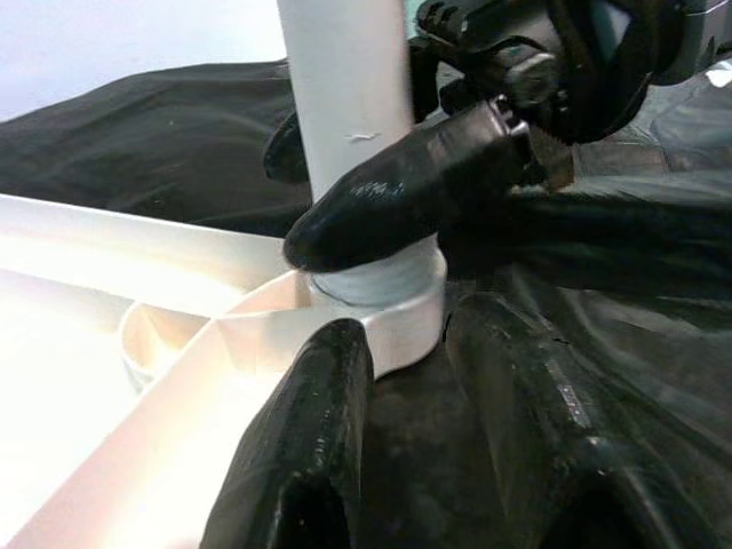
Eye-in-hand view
Could you estimate how far the point at x=167, y=480 is from the camera? 12.0cm.
depth of the point at x=566, y=365 6.8cm.
How far from the camera would you say the point at x=426, y=358 is? 16.7cm.
